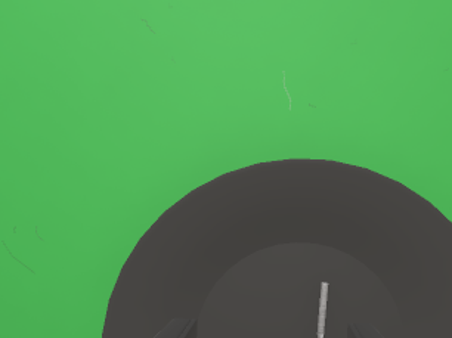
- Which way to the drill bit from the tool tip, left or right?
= right
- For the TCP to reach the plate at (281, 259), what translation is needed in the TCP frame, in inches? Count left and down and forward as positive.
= [-0.2, -1.0, 1.8]
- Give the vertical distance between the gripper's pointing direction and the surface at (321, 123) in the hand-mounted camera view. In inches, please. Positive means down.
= -4.1
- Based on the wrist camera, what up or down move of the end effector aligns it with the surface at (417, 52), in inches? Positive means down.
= -5.6
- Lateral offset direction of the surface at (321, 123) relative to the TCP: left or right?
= right
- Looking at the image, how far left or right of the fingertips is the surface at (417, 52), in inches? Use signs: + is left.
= -3.2
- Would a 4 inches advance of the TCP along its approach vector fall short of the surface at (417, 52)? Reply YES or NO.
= NO.
